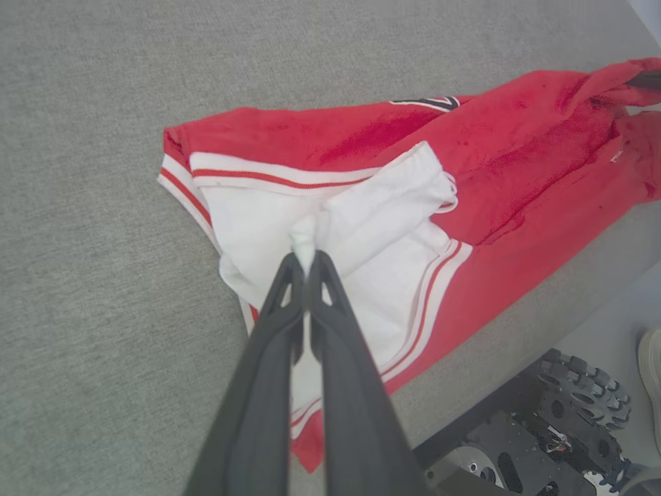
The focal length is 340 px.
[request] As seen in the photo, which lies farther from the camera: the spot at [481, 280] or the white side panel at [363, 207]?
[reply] spot at [481, 280]
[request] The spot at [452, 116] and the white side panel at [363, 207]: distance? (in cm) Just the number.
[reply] 12.6
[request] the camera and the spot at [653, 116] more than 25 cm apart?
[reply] yes
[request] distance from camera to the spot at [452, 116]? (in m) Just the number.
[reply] 0.241
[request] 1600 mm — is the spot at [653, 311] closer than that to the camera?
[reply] yes
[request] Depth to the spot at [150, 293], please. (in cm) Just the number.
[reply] 17.4
